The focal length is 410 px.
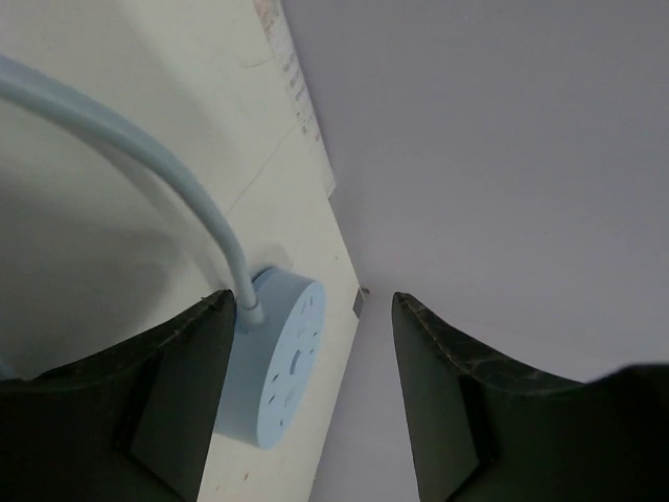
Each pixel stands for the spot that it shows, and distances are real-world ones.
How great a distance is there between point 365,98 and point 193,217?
0.496ft

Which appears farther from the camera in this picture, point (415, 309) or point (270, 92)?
point (270, 92)

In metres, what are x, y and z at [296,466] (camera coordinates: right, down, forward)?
(-0.036, 0.250, 0.480)

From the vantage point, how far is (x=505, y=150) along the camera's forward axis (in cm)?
25.9

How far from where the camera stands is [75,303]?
112 mm

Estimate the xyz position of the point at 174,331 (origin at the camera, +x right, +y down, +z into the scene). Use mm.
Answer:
(-38, 19, 103)

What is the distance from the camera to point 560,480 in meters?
0.05

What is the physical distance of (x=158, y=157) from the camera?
0.12 meters

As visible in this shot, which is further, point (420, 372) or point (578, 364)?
point (578, 364)

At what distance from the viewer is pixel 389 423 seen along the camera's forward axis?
704 millimetres

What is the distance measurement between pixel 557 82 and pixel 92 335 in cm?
22.3

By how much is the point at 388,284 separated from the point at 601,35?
1.704 ft

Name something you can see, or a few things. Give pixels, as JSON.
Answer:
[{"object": "cable", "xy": [157, 157]}]

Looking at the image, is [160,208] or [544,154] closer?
[160,208]

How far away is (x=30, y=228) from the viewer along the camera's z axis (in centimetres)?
9.4

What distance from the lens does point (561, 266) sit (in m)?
0.39

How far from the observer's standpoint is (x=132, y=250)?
12.9 centimetres

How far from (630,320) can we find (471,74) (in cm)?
41.1
